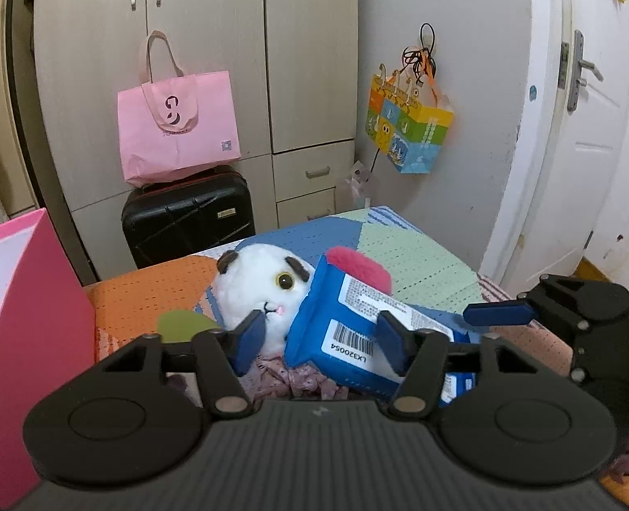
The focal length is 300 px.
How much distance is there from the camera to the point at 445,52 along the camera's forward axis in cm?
60.6

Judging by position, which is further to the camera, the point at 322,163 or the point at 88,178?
the point at 322,163

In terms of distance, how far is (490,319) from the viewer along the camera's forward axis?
185 millimetres

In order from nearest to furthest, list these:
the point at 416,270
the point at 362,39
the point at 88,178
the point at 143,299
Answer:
the point at 143,299 → the point at 416,270 → the point at 88,178 → the point at 362,39

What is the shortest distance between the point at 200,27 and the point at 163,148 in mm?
374

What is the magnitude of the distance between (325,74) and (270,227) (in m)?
0.600

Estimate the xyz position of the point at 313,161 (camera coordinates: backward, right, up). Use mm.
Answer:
(-1084, -5, 347)

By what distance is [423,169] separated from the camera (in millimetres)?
772

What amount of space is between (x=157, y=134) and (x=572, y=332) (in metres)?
0.840

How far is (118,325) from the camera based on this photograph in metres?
0.220

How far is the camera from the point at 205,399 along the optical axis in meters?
0.063

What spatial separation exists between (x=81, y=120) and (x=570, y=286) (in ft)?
3.355

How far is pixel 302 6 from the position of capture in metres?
0.722

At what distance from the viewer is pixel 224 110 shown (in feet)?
2.322

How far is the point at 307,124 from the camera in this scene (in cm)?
98.6

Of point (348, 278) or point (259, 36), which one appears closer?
point (348, 278)

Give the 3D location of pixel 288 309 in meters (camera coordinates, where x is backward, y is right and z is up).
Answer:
(-0.171, -0.015, -0.030)
